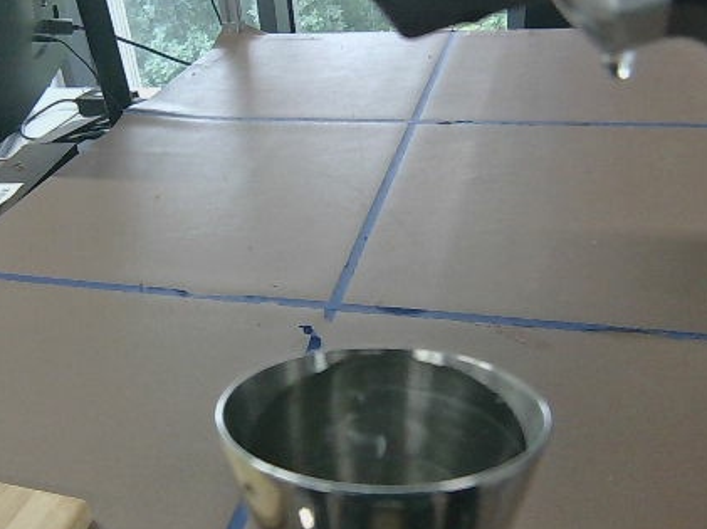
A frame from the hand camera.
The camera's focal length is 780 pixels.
Answer this for the image: pixel column 311, row 340 closer to the camera than pixel column 153, row 455? Reply YES or NO.
Answer: NO
What's the z-distance of pixel column 42, row 183 from the camera? Answer in a sentence.
Answer: Its depth is about 88.9 centimetres.
Let me check the distance from pixel column 153, row 455 to pixel column 49, row 432. Answer in a sentence.
Answer: The distance is about 8.3 centimetres.
Kindly provide the distance between pixel column 42, row 183 and pixel column 632, row 277. Answer in a sentence.
Answer: That's roughly 64.3 centimetres.
Which lies at a shorter distance from the camera: pixel column 632, row 277 or pixel column 49, row 432? Answer in a sentence.
Answer: Pretty sure it's pixel column 49, row 432.
I'd like the distance from the camera to pixel column 638, row 115. Tell me briefly.
Answer: 93.2 centimetres.
For this image, determine the depth of pixel column 679, row 109. Tell me briefly.
Answer: 93.7 centimetres.
In the actual world, pixel column 638, row 115 is how far from pixel column 311, row 340? Tell me briefly.
Answer: Straight line: 54.5 centimetres.
